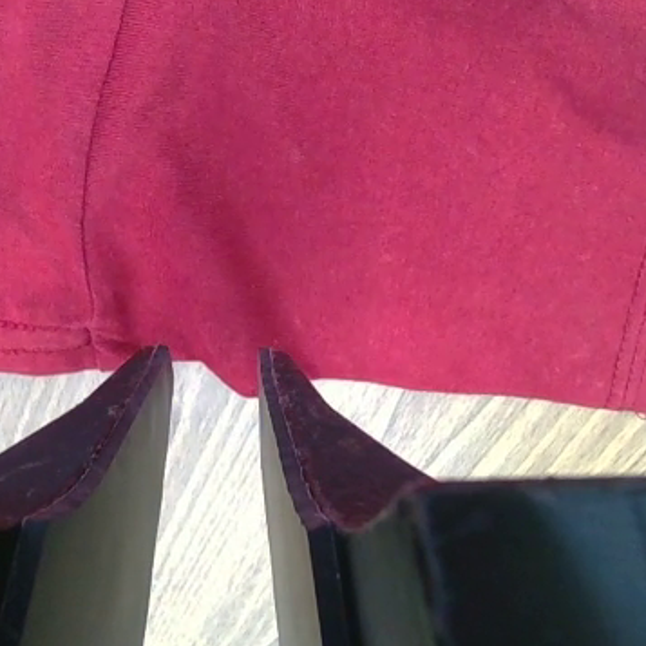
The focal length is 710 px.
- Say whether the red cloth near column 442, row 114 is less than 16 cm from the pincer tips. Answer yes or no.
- yes
